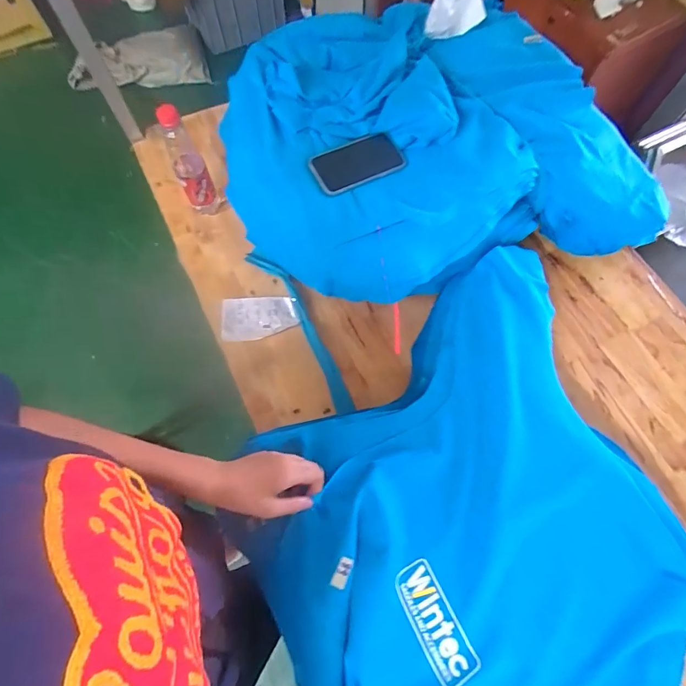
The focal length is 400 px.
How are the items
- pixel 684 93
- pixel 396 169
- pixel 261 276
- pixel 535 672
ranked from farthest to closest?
pixel 684 93, pixel 261 276, pixel 396 169, pixel 535 672

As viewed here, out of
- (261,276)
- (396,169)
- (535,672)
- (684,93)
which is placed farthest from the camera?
(684,93)

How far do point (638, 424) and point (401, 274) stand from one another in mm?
473

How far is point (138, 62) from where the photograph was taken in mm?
1986

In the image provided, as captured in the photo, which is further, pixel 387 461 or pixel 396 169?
pixel 396 169

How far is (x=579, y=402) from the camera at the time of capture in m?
0.666

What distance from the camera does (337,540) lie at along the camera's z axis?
0.493m

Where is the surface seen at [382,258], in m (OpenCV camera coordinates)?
(0.058, -0.124, 0.580)

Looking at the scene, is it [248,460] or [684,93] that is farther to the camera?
[684,93]

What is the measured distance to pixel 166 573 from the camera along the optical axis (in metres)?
0.342

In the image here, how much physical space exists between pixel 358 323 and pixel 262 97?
0.393 meters

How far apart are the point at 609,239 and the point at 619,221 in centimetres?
3.8

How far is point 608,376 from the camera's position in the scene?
2.250ft

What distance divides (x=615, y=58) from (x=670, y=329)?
1111 millimetres

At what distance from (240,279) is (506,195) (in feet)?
1.614

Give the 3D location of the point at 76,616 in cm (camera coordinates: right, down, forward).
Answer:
(-15.0, 15.4, 23.8)

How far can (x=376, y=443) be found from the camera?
0.552 m

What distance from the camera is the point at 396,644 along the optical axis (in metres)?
0.472

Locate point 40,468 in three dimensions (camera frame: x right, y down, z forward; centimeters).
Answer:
(-19.8, 8.1, 27.5)

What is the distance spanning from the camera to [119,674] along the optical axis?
0.246 metres

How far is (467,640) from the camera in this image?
1.550 feet

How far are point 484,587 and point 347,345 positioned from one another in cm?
40.3

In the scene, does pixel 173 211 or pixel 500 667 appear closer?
pixel 500 667
